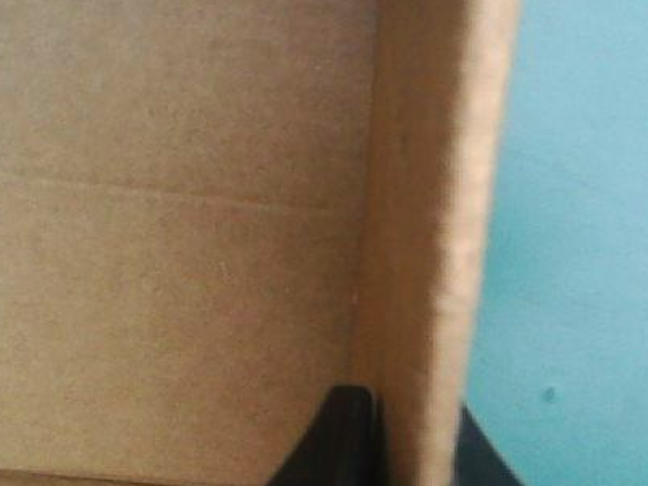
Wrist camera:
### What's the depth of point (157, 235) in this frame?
18.9 cm

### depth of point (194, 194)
18.6 cm

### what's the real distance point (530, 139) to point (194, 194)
8.1 cm

